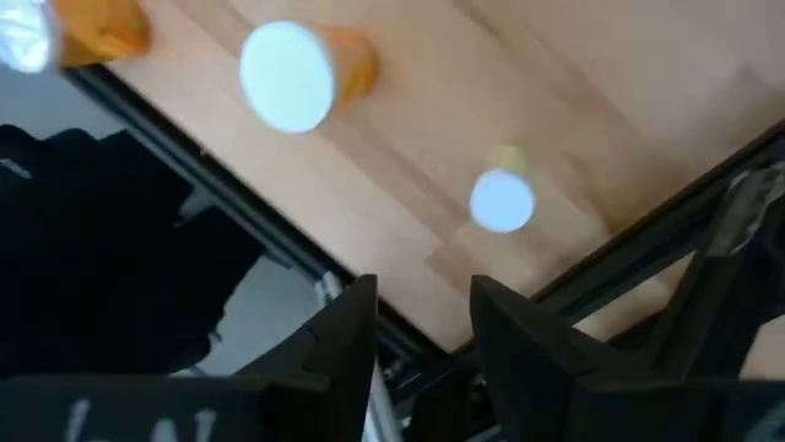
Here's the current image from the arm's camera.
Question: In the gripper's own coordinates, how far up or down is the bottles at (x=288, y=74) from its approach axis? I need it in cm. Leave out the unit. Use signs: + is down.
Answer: -5.6

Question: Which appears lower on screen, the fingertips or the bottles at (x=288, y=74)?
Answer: The fingertips

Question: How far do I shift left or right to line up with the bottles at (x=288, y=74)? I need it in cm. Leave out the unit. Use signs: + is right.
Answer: -5.2

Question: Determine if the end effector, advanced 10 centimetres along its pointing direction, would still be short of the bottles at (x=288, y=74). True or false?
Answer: False

